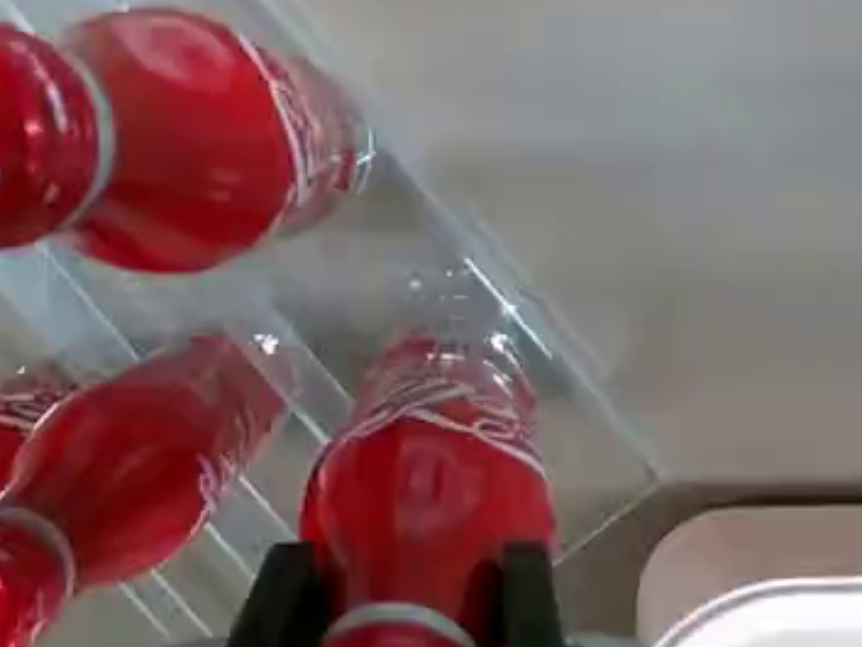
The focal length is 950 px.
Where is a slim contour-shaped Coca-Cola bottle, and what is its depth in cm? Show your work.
Location: (118, 477)
Edge pixels: (26, 444), (135, 572)
Size in the image = √((135 − 26)² + (572 − 444)²) = 168 px
Real size ≈ 4.1 cm
Depth = focal length × real size ÷ size in the image = 950 × 4.1 ÷ 168 = 23.2 cm
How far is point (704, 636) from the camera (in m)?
0.30
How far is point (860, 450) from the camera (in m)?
0.44
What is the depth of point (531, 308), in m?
0.44
